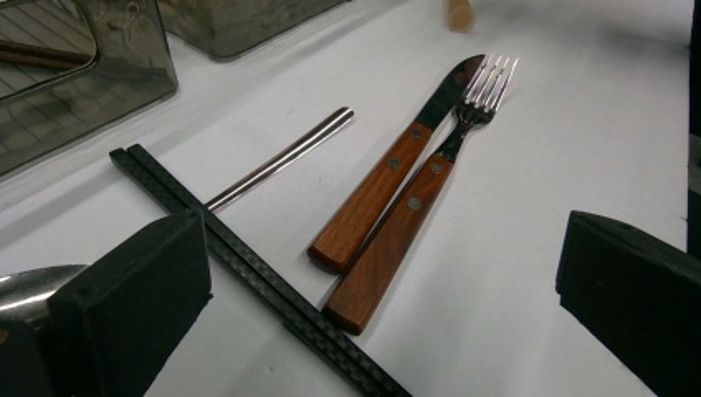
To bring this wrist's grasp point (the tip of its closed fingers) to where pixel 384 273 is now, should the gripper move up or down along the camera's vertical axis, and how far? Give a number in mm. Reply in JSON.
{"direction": "down", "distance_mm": 21}

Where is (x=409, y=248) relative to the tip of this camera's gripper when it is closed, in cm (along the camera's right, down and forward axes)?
(1.6, 1.4, 4.1)

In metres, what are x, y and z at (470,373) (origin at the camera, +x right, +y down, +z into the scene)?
(0.042, 0.062, 0.126)

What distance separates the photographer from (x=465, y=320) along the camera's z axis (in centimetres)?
13.8

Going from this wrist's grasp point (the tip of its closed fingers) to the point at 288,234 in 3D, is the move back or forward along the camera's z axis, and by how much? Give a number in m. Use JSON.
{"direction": "forward", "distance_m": 0.037}

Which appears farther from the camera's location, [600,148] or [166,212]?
[600,148]

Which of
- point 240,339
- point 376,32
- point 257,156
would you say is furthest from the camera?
point 376,32

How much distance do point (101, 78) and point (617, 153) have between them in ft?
0.925

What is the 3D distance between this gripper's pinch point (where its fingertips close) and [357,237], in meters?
0.032

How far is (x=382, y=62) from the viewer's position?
0.244m

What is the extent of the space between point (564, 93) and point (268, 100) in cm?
20.6

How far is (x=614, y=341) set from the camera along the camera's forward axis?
72 millimetres

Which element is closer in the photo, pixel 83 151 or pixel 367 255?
pixel 367 255

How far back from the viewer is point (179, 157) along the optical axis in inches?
6.62

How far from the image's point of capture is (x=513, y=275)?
0.504 ft

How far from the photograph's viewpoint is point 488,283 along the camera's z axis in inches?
5.88

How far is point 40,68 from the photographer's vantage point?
189mm

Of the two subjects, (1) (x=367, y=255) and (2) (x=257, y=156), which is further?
(2) (x=257, y=156)

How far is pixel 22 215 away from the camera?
14.0cm

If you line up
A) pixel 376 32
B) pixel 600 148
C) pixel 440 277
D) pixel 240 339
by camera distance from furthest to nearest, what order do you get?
pixel 376 32
pixel 600 148
pixel 440 277
pixel 240 339

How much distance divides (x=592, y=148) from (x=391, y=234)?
0.516 ft

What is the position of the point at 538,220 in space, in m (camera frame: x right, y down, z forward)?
(0.092, 0.011, 0.175)

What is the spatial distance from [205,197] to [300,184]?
0.042 metres

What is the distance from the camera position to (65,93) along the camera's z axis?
0.486ft

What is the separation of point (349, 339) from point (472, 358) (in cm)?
4.6

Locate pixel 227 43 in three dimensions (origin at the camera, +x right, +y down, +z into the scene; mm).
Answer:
(-73, -92, 212)

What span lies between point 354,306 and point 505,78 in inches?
8.20
